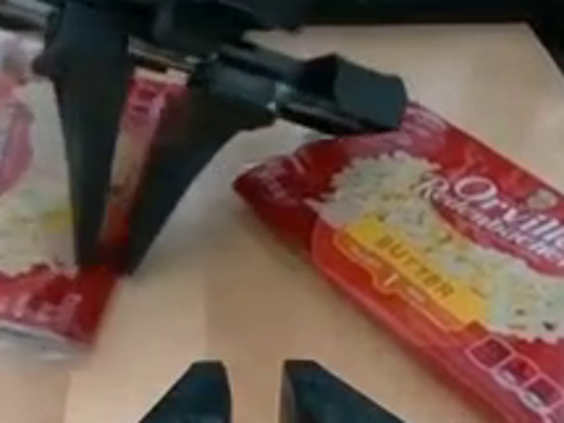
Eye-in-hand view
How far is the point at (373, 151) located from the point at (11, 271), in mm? approximately 157 millimetres
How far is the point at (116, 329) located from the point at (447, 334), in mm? approximately 111 millimetres
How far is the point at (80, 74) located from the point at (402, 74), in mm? approximately 210 millimetres
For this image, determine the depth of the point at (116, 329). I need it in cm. approximately 29.2 centimetres
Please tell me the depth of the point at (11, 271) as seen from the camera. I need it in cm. approximately 29.5 centimetres
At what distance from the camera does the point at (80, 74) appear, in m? approximately 0.281 metres
